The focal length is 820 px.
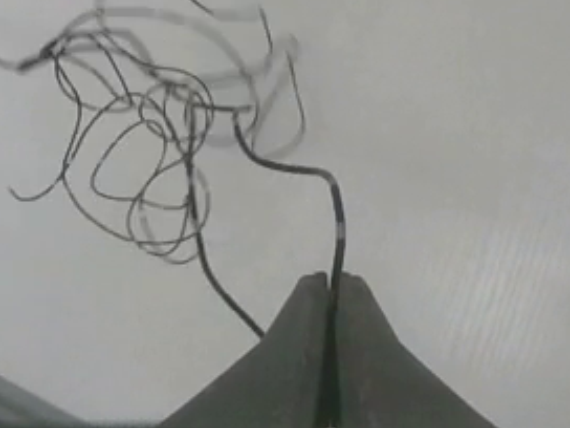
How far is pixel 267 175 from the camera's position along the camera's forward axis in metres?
0.516

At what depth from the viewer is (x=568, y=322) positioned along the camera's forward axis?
43.8 cm

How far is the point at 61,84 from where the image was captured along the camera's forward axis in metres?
0.583

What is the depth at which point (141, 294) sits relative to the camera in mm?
540

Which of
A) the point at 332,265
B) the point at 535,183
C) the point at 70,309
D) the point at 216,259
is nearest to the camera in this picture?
the point at 535,183

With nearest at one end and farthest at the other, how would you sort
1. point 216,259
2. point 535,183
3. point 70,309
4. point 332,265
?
point 535,183 → point 332,265 → point 216,259 → point 70,309

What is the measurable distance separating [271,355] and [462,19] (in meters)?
0.417

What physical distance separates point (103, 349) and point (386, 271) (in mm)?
200

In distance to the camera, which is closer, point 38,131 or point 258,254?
point 258,254

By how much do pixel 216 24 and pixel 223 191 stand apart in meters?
0.114

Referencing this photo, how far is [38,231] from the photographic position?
1.886 feet

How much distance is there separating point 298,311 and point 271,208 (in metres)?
0.393

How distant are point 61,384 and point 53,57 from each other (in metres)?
0.230

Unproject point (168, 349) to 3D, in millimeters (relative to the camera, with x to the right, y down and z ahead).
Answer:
(-74, 86, 527)

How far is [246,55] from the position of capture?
53.2 cm

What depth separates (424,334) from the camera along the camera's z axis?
467mm

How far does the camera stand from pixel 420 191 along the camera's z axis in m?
0.477

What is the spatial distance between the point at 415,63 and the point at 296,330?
40.1cm

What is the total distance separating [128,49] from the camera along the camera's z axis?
1.858 feet

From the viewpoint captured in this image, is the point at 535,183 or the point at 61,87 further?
the point at 61,87

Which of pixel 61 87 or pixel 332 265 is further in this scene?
pixel 61 87

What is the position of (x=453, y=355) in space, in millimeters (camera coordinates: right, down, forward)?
(96, 80, 459)

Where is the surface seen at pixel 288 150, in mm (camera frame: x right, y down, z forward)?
(2, -41, 513)
